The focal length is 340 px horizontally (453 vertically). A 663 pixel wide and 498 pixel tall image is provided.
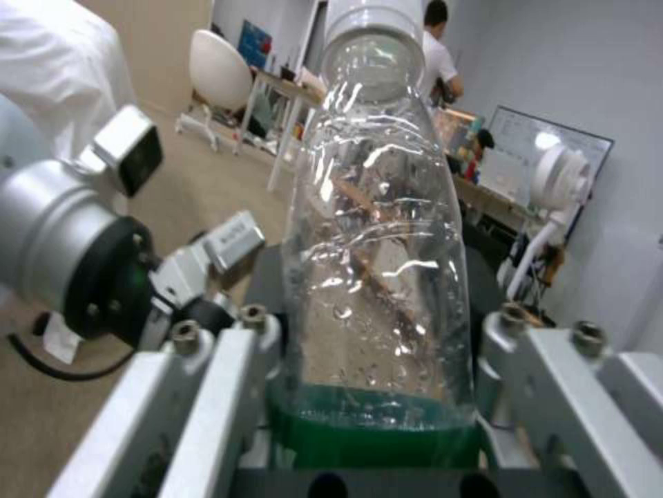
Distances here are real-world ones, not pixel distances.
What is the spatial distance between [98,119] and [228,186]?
6.031 ft

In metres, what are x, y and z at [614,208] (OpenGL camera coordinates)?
(3.013, 0.328, -3.562)

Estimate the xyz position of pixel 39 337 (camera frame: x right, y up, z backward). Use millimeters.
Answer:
(-705, -160, -811)

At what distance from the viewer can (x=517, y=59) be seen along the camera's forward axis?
15.252ft

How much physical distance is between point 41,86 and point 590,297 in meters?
4.288

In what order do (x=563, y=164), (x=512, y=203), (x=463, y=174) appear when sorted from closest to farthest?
(x=563, y=164) → (x=512, y=203) → (x=463, y=174)

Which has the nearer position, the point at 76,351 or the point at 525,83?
the point at 76,351

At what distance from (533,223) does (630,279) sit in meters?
1.513

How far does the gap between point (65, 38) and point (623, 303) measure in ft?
14.002

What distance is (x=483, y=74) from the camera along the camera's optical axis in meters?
5.036

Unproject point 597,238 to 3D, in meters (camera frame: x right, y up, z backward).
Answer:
(2.881, 0.092, -3.627)

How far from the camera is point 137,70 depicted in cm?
345.2

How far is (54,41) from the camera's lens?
0.672 m

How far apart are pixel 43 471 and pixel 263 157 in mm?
3849

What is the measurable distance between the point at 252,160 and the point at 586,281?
3.700 m

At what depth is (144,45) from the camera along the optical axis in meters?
3.414

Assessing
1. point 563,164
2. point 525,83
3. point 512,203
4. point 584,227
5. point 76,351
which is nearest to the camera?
point 76,351

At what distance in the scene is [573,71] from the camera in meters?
4.065

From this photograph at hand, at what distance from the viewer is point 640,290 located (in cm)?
314.2

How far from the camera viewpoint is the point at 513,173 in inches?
101.89

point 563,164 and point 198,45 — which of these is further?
point 198,45

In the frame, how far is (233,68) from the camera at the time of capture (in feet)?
10.356

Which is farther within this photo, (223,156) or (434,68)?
(223,156)
